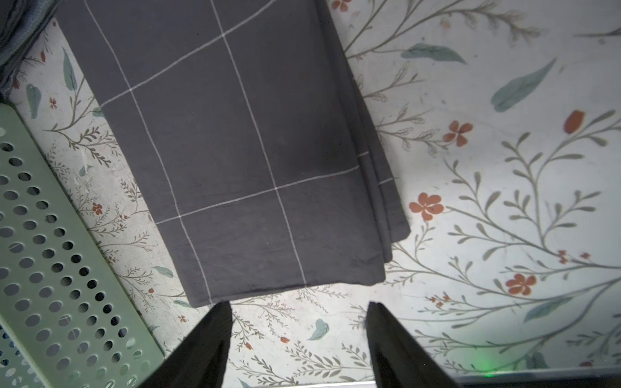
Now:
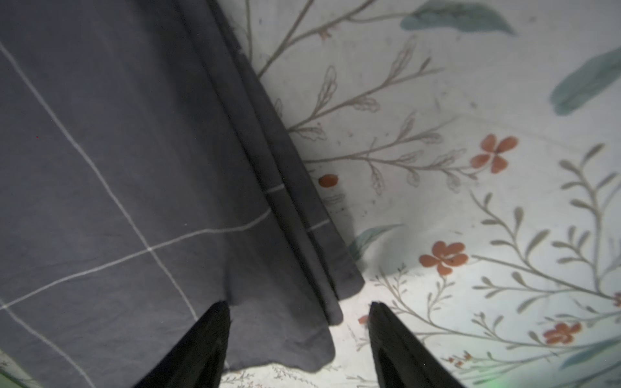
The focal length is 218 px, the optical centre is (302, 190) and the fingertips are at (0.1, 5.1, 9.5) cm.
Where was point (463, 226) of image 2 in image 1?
[439, 183]
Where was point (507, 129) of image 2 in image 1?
[465, 118]
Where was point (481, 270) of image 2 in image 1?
[454, 219]
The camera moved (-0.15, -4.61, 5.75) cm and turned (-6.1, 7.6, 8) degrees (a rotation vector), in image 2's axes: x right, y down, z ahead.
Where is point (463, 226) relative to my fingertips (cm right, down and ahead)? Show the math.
Match in image 1: (439, 183)
Lens distortion: small
With the camera's turn undone = (439, 183) rotated by (6.1, -7.6, -8) degrees = (399, 145)
Disparity in y = 145 − 226 = -81 px
Pixels from centre = 145 − 190 = -45 px
Depth = (focal length × move down − pixels from centre × move ahead) ÷ disparity = (218 × (-4.61) − (-45) × 5.75) ÷ (-81) = (-1004.98 − (-258.75)) ÷ (-81) = -746.23 ÷ (-81) = 9.2 cm
Right of the camera = (x − centre x) × depth ÷ focal length = (463 − 302) × 9.2 ÷ 218 = 6.8 cm
Down from the camera = (y − centre y) × depth ÷ focal length = (226 − 190) × 9.2 ÷ 218 = 1.5 cm
Offset = (right, down, depth) − fingertips = (6.8, 1.5, 9.2) − (0.1, 5.1, 9.5) = (6.7, -3.6, -0.3) cm
Between the fingers? no
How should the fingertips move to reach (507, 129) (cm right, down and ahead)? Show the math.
Match in image 1: (465, 118)
Lens distortion: small
With the camera's turn undone = (465, 118) rotated by (6.1, -7.6, -8) degrees = (418, 79)
Disparity in x = 418 − 507 = -89 px
Pixels from centre = 418 − 302 = 116 px
Depth = (focal length × move right − pixels from centre × move ahead) ÷ disparity = (218 × (-0.15) − 116 × 5.75) ÷ (-89) = (-32.7 − 667) ÷ (-89) = -699.7 ÷ (-89) = 7.9 cm
Right of the camera = (x − centre x) × depth ÷ focal length = (507 − 302) × 7.9 ÷ 218 = 7.4 cm
Down from the camera = (y − centre y) × depth ÷ focal length = (129 − 190) × 7.9 ÷ 218 = -2.2 cm
Offset = (right, down, depth) − fingertips = (7.4, -2.2, 7.9) − (0.1, 5.1, 9.5) = (7.3, -7.3, -1.6) cm
Between the fingers? no
